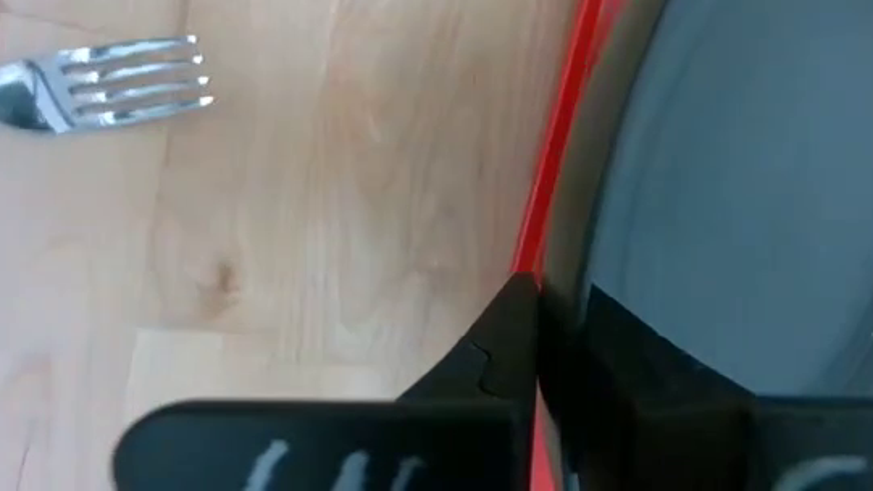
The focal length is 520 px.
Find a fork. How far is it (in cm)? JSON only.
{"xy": [123, 84], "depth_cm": 17.0}
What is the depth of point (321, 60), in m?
0.193
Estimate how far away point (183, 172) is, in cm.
18.2
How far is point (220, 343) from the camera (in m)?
0.198
